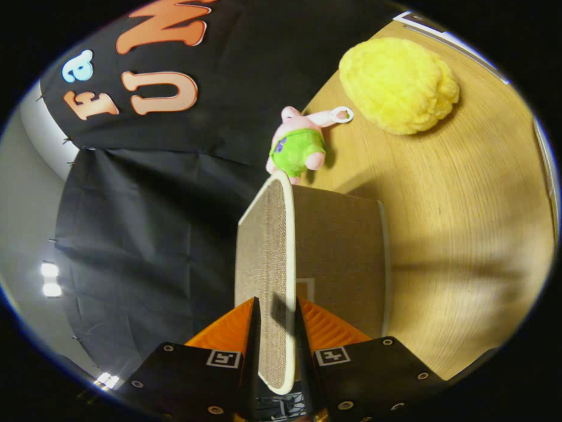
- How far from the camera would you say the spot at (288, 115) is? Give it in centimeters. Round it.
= 49
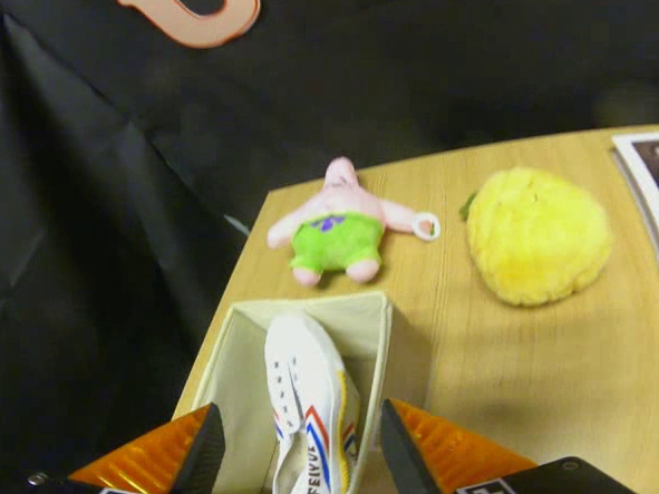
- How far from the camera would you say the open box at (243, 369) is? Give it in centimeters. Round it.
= 43
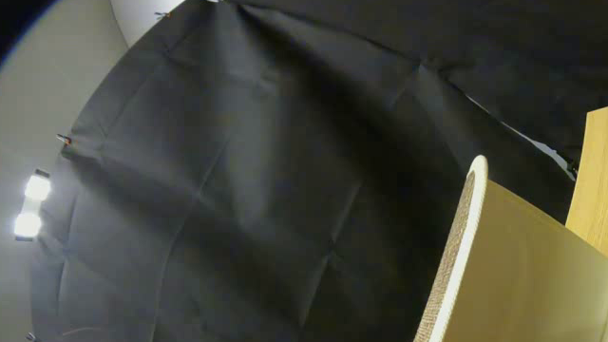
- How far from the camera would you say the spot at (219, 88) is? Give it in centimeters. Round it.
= 88
